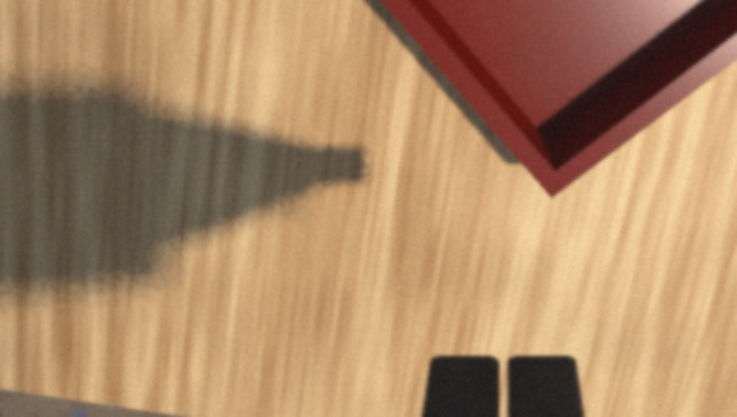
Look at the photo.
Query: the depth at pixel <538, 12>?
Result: That's 17.6 cm.
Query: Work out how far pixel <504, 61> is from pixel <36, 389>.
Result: Somewhere around 15.7 cm.
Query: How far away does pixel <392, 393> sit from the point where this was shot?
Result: Somewhere near 22.7 cm.
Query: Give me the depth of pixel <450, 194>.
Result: Looks like 20.1 cm.
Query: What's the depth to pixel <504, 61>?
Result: Maybe 18.2 cm.
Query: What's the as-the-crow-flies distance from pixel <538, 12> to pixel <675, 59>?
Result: About 3.3 cm apart.
